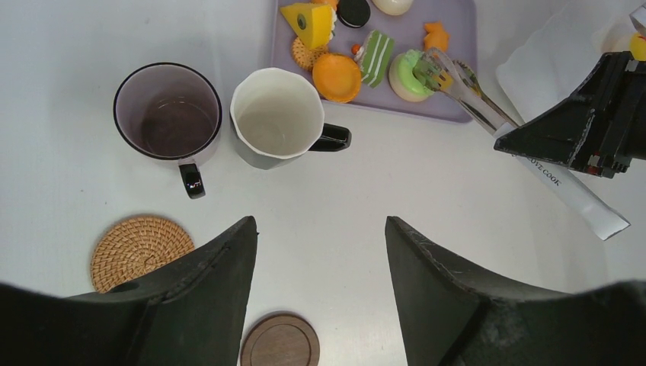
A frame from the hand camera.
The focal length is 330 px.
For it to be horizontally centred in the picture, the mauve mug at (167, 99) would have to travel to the right.
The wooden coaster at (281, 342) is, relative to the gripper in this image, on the left.
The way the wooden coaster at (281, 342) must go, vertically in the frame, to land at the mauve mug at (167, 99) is up.
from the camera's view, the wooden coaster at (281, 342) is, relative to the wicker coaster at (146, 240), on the right.
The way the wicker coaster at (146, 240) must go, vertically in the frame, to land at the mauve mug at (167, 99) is up.
